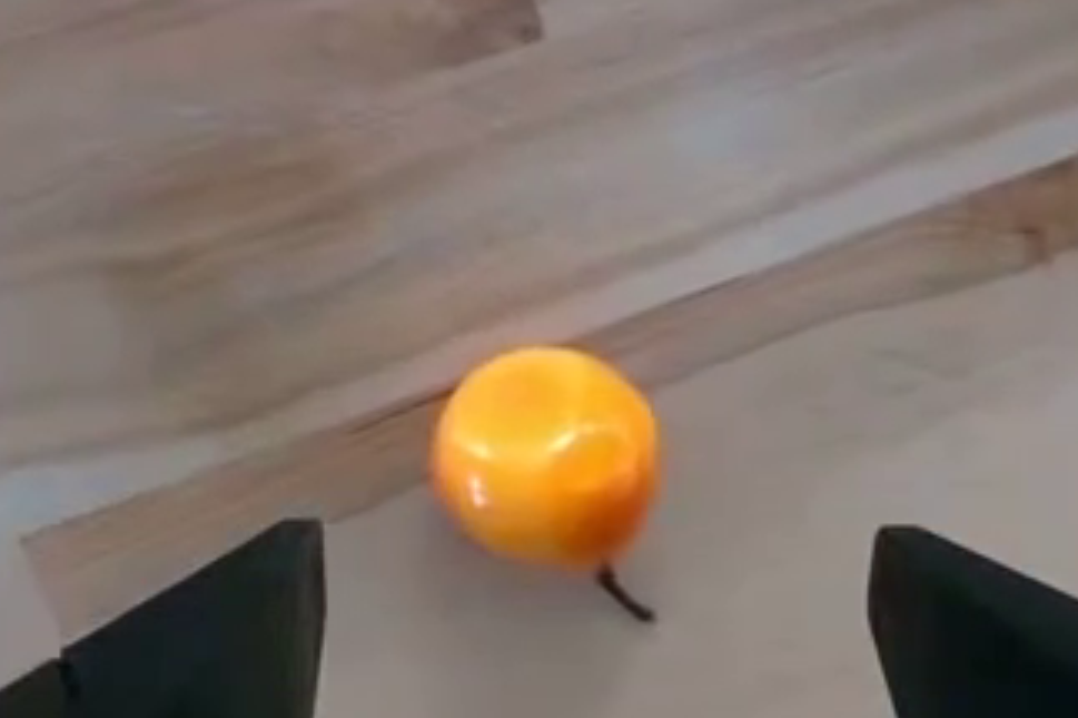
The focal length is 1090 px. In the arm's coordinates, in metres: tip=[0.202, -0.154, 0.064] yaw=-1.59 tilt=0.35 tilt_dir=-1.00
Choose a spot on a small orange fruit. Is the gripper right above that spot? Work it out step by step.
Small orange fruit: at (542, 462)
Spot straight below the gripper: (494, 489)
Error right in the picture ≈ 0.006 m
Error up in the picture ≈ 0.003 m
Picture right, in the arm's axes = (cos(yaw), sin(yaw)) = (cos(-1.59), sin(-1.59)) = (-0.019, -1.000)
Picture up, in the arm's axes = (-sin(yaw), cos(yaw)) = (1.000, -0.019)
Move = error right * picture right + error up * picture up = 0.006 * (-0.019, -1.000) + 0.003 * (1.000, -0.019) = (0.003, -0.006) m
Goal = tip + move = (0.202, -0.154) + (0.003, -0.006) = (0.205, -0.160) m
Length of the move = sqrt(0.003^2 + (-0.006)^2) = 0.007 m
Lined up (within 0.02 m)? 0.007 < 0.02, so yes
